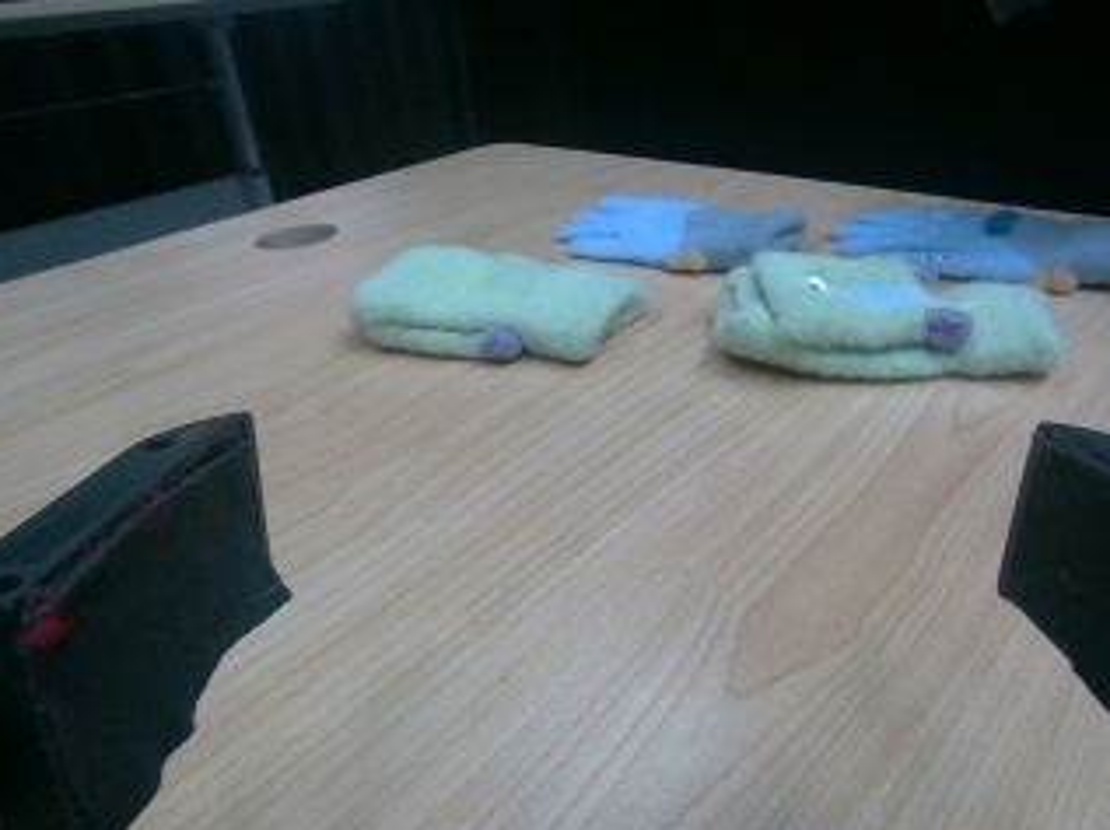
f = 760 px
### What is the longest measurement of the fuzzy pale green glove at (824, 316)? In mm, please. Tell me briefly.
It comes to about 115 millimeters.

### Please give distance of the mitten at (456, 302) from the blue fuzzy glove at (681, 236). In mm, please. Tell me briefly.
Just about 136 millimeters.

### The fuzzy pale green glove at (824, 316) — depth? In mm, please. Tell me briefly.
256 millimeters or so.

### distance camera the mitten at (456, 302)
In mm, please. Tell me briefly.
306 millimeters, roughly.

